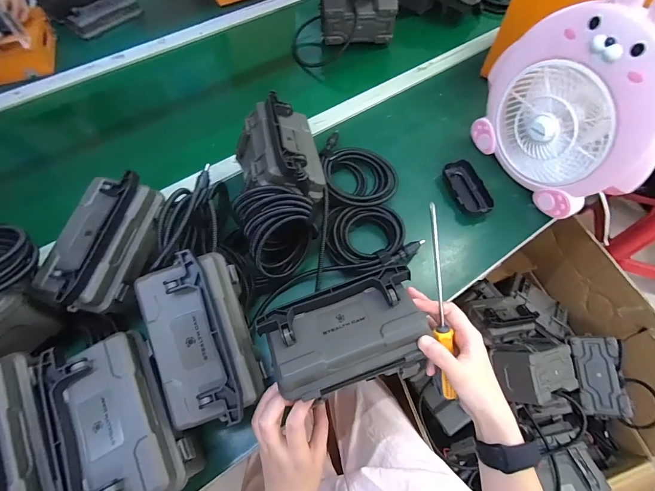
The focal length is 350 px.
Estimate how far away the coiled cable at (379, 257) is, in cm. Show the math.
Edges: (326, 241), (423, 241)
Real span ≈ 15.6 cm
Apparent span = 423 - 326 = 97 px
Distance = focal length * real span / apparent span = 350 * 15.6 / 97 = 56.3 cm
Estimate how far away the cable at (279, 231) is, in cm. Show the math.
Edges: (272, 185), (272, 278)
Real span ≈ 13.3 cm
Apparent span = 278 - 185 = 93 px
Distance = focal length * real span / apparent span = 350 * 13.3 / 93 = 50.1 cm
